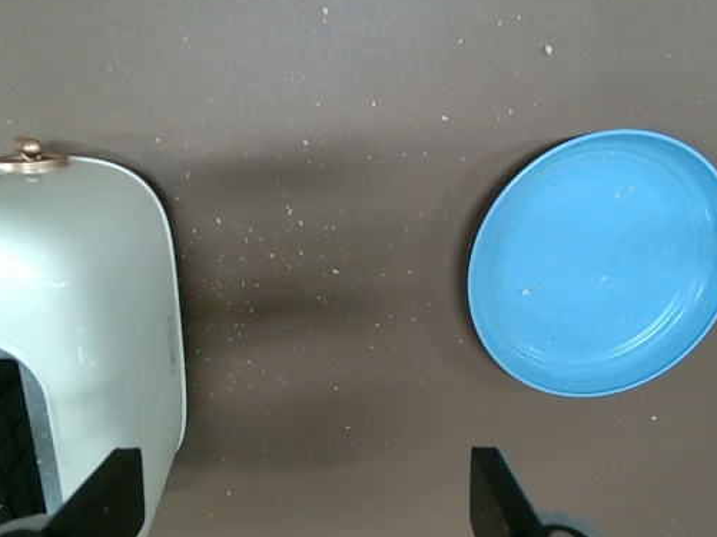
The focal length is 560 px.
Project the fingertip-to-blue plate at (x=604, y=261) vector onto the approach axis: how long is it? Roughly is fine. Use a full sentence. Along the gripper's pointing direction, the blue plate lies ahead of the fingertips by 24 cm.
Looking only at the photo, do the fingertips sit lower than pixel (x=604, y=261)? Yes.
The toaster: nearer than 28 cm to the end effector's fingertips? Yes
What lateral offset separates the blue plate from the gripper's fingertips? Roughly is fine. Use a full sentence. Relative to the jaws, the side-to-side position of the blue plate is 20 cm to the right.
